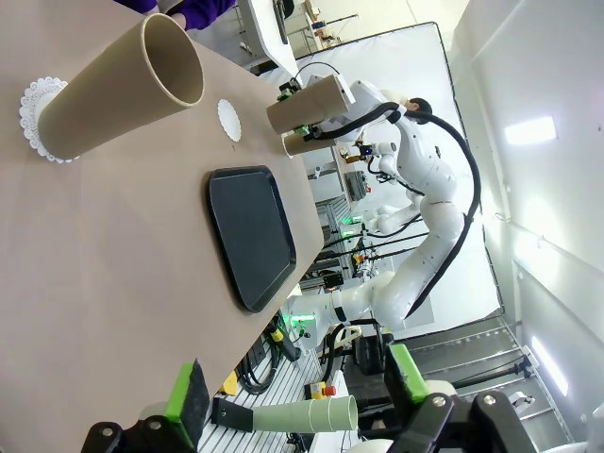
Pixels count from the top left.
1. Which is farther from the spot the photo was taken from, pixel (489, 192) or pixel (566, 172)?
pixel (489, 192)
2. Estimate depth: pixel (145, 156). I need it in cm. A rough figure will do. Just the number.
41
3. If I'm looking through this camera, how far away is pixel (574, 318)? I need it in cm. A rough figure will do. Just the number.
243
